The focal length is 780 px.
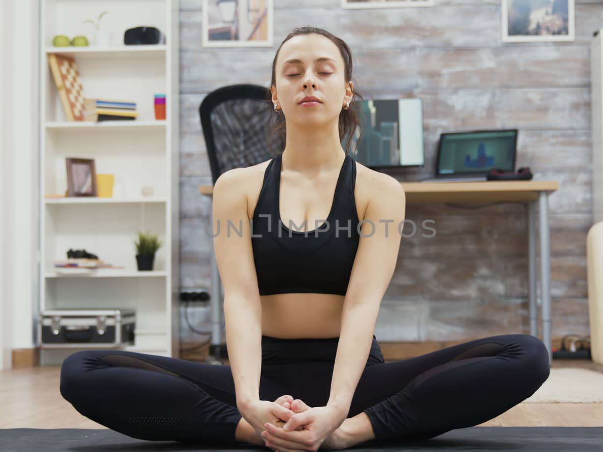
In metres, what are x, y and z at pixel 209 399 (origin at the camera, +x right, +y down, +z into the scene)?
(-0.17, 0.31, 1.43)

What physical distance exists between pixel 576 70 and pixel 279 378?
3142 millimetres

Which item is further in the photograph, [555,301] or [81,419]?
[555,301]

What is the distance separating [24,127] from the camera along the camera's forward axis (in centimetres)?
394

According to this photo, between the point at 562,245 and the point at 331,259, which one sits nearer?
the point at 331,259

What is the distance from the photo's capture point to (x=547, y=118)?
4.06m

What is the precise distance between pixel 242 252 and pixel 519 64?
9.97 feet

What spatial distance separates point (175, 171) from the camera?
4.09 metres

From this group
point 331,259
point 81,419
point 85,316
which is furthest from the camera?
point 85,316

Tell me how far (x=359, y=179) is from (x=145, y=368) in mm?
543

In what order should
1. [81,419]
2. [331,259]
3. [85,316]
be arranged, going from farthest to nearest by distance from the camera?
1. [85,316]
2. [81,419]
3. [331,259]

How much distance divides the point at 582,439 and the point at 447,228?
2583 mm

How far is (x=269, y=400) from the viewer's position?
1.48 m

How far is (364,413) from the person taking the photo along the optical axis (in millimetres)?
1416

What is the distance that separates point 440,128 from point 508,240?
68cm

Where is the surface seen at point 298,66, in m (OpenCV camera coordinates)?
(-0.01, -0.30, 1.46)

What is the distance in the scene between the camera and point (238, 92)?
3.45 m

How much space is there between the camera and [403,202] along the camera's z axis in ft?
5.03

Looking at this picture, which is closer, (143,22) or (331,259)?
(331,259)

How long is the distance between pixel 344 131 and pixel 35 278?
272cm

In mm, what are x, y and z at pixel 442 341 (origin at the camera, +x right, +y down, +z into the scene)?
(731, 598, 4040)

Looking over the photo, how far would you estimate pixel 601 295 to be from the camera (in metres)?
3.13

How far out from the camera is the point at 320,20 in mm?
4190
